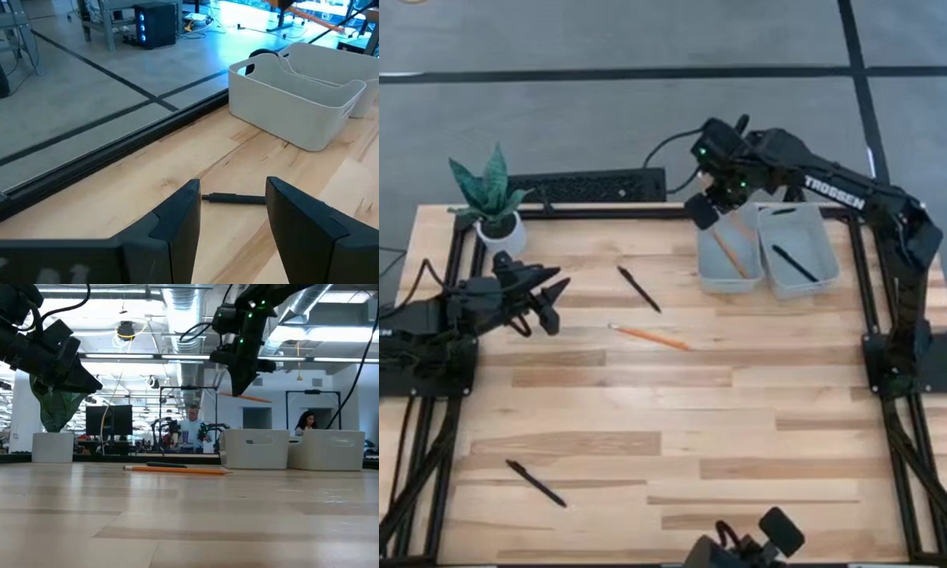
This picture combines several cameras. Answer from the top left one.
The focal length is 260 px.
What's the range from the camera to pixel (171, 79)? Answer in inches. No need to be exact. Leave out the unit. 99
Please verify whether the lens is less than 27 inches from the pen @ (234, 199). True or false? True.
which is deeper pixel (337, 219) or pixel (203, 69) pixel (203, 69)
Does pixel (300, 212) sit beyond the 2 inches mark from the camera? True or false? True.
